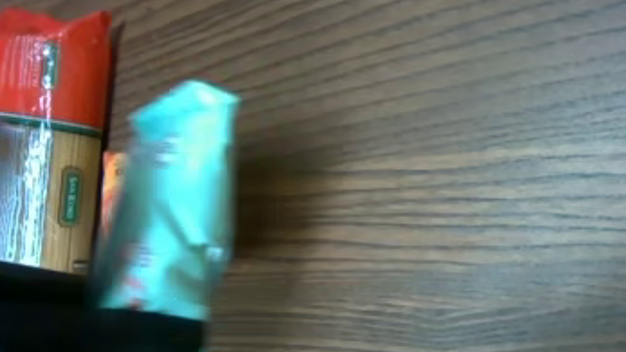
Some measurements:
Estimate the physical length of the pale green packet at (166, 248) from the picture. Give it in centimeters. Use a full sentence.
Based on the photo, the length of the pale green packet at (166, 248) is estimated at 8.8 centimeters.

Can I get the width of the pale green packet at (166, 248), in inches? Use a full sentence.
From the image, the width of the pale green packet at (166, 248) is estimated at 1.7 inches.

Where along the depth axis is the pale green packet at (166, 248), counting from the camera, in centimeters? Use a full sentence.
The estimated depth of the pale green packet at (166, 248) from the camera is 21.6 centimeters.

